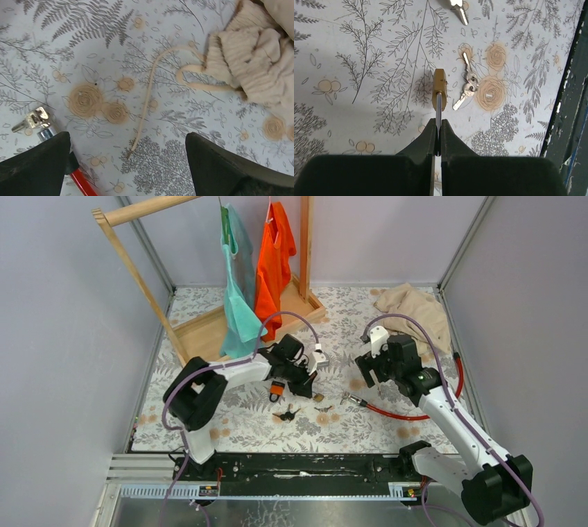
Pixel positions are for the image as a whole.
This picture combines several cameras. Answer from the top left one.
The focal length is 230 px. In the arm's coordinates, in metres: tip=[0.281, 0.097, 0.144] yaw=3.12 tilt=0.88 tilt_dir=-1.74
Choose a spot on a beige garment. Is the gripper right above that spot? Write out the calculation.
Beige garment: at (270, 81)
Where the gripper would land: (109, 122)
Offset right in the image ≈ 0.179 m
Offset up in the image ≈ 0.049 m
Image right, in the arm's axes = (cos(yaw), sin(yaw)) = (cos(3.12), sin(3.12)) = (-1.000, 0.022)
Image up, in the arm's axes = (-sin(yaw), cos(yaw)) = (-0.022, -1.000)
Move = offset right × image right + offset up × image up = 0.179 × (-1.000, 0.022) + 0.049 × (-0.022, -1.000) = (-0.180, -0.045) m
Goal = tip + move = (0.281, 0.097) + (-0.180, -0.045) = (0.101, 0.052) m
Length of the move = √((-0.180)² + (-0.045)²) = 0.186 m
Lined up (within 0.02 m)? 0.186 ≥ 0.02, so no
